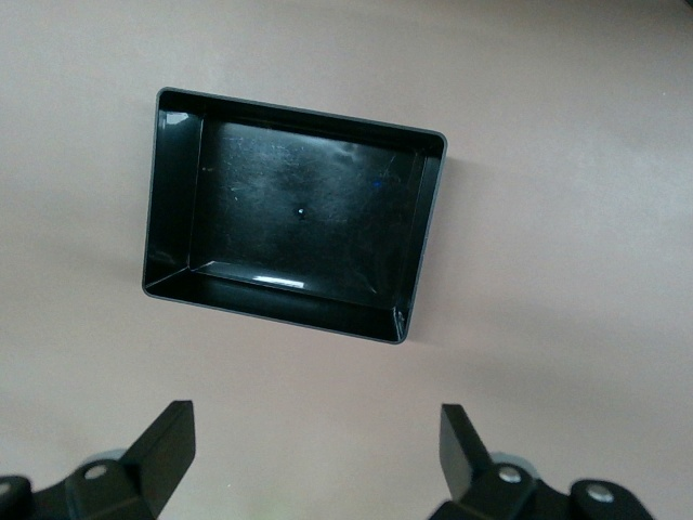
measured distance the spot at <327, 364> to the box near <304, 114>	34 cm.
more distant of the box near <304, 114> / the spot at <327, 364>	The spot at <327, 364>.
the spot at <508, 382>–the spot at <277, 122> distance	48 cm.
the spot at <310, 183>-the spot at <85, 476> closer to camera	The spot at <85, 476>.
the spot at <97, 264> depth (from camera)	61 cm.
far object the spot at <508, 382> vs the spot at <401, 329>	The spot at <508, 382>.
the spot at <277, 122> depth (from camera)	54 cm.
Euclidean distance the spot at <401, 329> to the spot at <85, 476>	42 cm.
